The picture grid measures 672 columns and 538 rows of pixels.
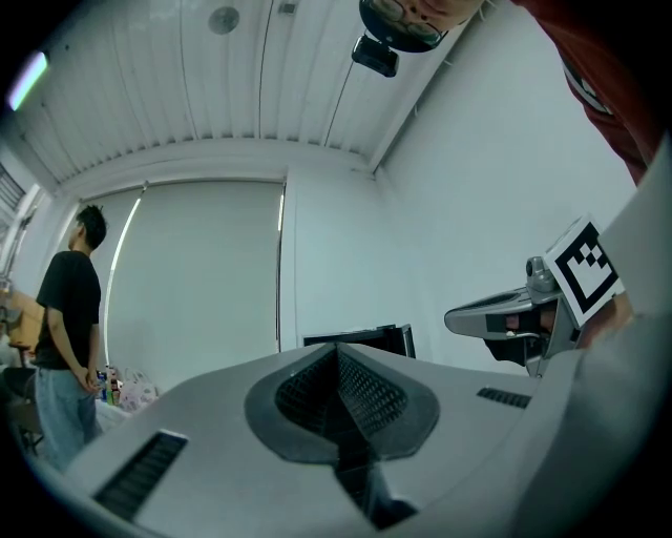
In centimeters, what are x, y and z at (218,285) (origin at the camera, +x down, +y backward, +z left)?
(13.7, -113.2, 97.5)

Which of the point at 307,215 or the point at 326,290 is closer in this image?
the point at 326,290

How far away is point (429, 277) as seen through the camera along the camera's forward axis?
122.5 cm

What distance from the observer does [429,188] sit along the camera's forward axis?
4.090ft

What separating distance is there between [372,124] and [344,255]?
1585 millimetres

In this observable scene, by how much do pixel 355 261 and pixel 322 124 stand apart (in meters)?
1.54

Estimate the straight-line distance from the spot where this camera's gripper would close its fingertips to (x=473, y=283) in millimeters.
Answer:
1207

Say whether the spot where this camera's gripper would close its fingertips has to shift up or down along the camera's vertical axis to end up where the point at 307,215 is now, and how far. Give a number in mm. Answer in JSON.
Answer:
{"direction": "up", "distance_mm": 544}

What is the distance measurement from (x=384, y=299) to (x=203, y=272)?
1.57 meters

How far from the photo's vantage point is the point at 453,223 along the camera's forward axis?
104.8cm

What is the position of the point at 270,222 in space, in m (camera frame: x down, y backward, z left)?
(-0.467, -1.486, 0.667)

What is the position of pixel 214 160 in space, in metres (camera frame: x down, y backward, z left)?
(-1.169, -1.253, 1.314)

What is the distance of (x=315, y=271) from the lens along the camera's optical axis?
4.018 feet

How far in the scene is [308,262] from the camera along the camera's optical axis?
1237 mm

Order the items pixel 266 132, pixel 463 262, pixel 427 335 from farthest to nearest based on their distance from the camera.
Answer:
pixel 266 132 > pixel 427 335 > pixel 463 262

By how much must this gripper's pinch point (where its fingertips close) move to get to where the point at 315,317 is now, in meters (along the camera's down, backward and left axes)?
(0.292, -0.971, 0.159)

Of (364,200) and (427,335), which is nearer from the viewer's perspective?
(427,335)

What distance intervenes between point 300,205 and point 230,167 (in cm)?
97.5

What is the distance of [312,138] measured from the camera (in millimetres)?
1521

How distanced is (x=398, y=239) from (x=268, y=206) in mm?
1429

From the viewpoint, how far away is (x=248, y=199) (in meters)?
1.51

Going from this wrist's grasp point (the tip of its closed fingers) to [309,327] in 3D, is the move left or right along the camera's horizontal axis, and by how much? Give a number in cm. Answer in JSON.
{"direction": "left", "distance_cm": 19.8}

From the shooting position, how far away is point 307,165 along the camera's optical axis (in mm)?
1693

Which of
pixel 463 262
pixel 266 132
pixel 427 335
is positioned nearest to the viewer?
pixel 463 262

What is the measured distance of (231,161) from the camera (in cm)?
132.4

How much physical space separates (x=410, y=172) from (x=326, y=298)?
1562mm

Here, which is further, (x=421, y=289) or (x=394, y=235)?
(x=394, y=235)
